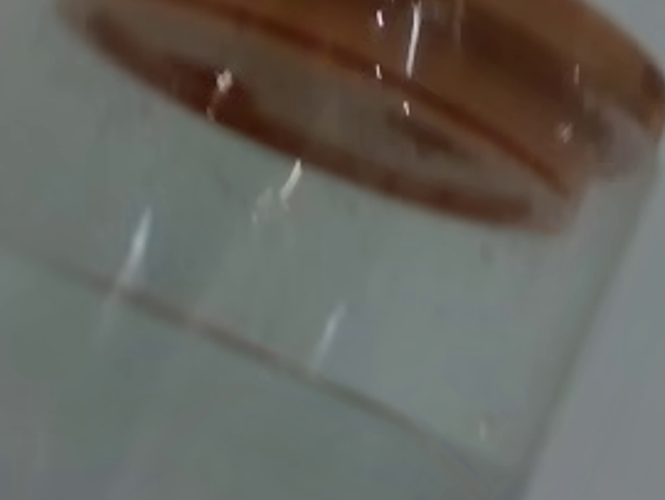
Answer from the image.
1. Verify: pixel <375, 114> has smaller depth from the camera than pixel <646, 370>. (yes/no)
yes
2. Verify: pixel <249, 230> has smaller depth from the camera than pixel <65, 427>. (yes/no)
no
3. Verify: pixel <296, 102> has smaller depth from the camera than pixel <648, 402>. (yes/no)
yes
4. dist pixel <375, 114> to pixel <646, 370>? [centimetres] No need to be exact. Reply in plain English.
The Euclidean distance from pixel <375, 114> to pixel <646, 370> measures 34 centimeters.
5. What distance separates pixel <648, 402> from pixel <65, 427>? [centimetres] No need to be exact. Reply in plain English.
From pixel <648, 402> to pixel <65, 427> it is 38 centimeters.
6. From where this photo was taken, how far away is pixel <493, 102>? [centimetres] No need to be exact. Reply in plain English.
Measured from the camera, pixel <493, 102> is 29 centimeters away.
